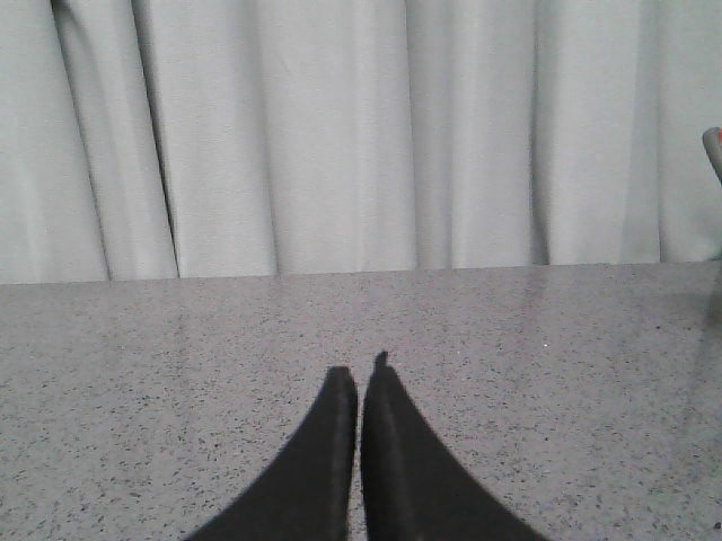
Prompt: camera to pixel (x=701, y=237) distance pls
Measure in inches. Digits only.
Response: 27

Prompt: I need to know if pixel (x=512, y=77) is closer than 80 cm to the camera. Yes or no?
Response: Yes

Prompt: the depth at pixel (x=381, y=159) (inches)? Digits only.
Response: 23

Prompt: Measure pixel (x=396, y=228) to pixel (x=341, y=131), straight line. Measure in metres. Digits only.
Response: 0.12

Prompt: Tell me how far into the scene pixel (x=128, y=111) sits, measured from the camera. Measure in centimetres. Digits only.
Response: 56

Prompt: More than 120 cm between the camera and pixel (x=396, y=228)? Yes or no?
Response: No

